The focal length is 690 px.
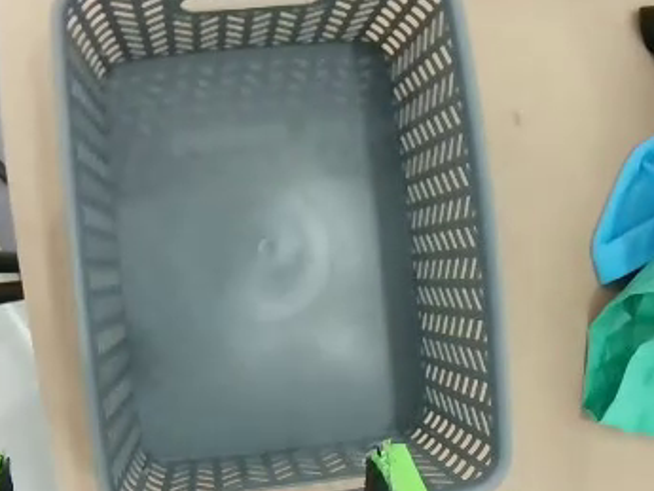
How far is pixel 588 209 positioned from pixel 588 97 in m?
0.090

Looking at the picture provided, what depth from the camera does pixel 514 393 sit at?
505mm

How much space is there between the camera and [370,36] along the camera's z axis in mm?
474

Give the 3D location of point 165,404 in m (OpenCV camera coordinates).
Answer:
(-0.108, 0.109, 0.451)

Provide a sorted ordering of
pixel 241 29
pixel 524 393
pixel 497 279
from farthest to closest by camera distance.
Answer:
pixel 524 393 > pixel 241 29 > pixel 497 279

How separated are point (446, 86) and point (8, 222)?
1105mm

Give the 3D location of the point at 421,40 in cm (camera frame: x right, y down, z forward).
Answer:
(6.2, -12.8, 41.9)

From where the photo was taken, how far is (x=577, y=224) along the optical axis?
0.518 m

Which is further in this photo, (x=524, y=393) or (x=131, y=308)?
(x=524, y=393)

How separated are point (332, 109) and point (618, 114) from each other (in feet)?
0.796

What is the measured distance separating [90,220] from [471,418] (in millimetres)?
252

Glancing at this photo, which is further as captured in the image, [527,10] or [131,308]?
[527,10]

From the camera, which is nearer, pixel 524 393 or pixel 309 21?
pixel 309 21

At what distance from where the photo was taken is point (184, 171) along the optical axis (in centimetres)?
45.8

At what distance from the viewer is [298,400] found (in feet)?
1.539

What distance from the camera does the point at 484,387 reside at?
0.383m

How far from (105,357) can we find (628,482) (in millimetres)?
437

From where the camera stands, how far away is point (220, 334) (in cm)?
46.0

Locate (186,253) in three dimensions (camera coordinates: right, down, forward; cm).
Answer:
(-9.4, 0.5, 45.7)

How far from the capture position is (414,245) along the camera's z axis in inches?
18.94

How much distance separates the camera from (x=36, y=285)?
440 mm

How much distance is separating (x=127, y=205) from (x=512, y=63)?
308 mm

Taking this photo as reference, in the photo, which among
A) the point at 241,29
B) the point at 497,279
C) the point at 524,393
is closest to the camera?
the point at 497,279
